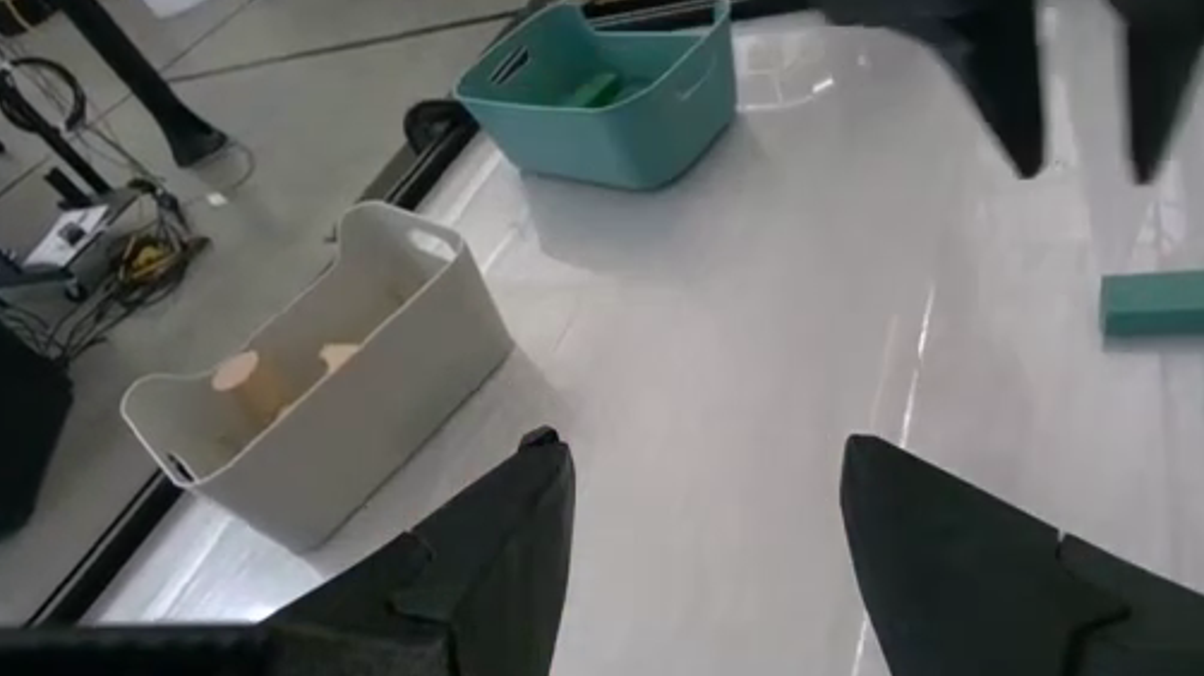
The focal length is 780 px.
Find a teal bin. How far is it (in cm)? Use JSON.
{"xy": [610, 109], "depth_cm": 50.7}
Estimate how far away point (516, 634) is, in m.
0.075
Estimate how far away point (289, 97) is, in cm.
365.5
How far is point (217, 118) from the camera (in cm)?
379.1
